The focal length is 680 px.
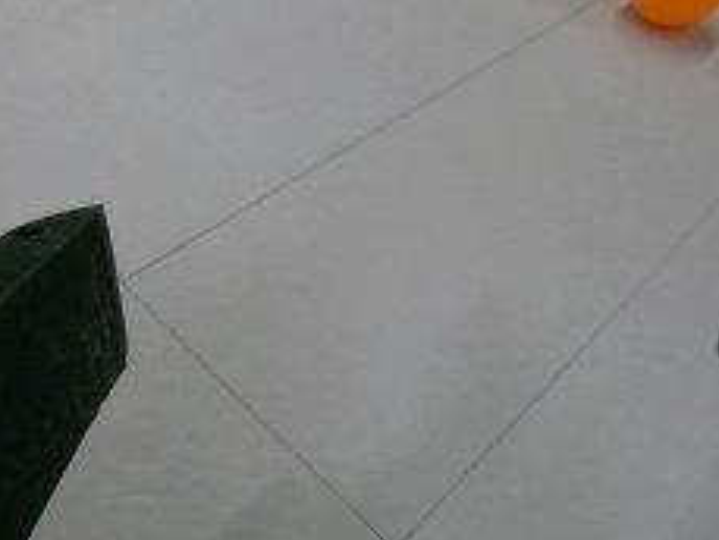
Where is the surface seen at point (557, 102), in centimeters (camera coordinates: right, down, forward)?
(6.8, -5.8, 23.5)

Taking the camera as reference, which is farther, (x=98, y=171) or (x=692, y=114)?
(x=692, y=114)

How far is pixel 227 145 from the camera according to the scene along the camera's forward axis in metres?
0.21

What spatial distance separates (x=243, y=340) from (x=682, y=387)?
0.347 feet

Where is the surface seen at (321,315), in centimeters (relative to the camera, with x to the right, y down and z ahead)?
(-0.9, 1.1, 16.7)

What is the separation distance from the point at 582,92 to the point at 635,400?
4.94 inches

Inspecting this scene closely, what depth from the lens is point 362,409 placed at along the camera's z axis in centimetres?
15.0

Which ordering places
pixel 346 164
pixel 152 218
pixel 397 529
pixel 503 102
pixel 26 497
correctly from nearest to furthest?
pixel 26 497
pixel 397 529
pixel 152 218
pixel 346 164
pixel 503 102

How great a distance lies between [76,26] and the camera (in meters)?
0.24

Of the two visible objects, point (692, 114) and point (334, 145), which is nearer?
point (334, 145)

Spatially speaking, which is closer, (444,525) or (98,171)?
(444,525)

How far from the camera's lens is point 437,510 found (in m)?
0.14

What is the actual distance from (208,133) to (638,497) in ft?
0.51

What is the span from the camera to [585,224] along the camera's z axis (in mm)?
196

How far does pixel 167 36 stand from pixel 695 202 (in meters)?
0.18

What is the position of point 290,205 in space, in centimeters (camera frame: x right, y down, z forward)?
(-1.9, -1.8, 19.2)

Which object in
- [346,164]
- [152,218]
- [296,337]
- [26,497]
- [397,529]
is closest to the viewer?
[26,497]

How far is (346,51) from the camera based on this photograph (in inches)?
9.64

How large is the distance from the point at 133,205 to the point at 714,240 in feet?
0.54

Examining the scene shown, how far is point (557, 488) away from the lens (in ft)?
0.46

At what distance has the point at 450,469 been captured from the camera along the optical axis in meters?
0.14

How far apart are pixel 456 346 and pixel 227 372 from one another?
0.05m

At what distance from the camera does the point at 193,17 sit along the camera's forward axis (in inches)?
9.92
